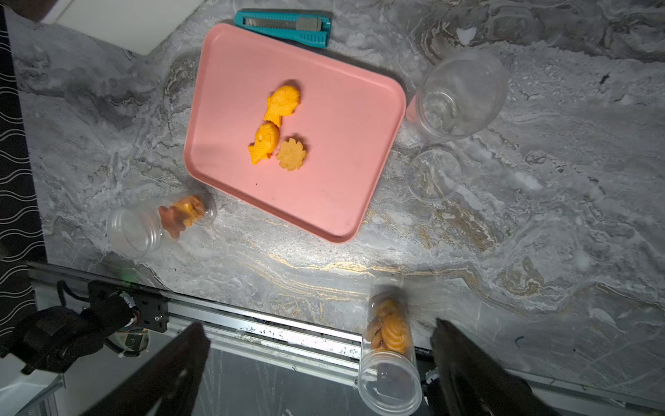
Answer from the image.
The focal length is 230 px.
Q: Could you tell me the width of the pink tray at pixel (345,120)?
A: approx. 31.0 centimetres
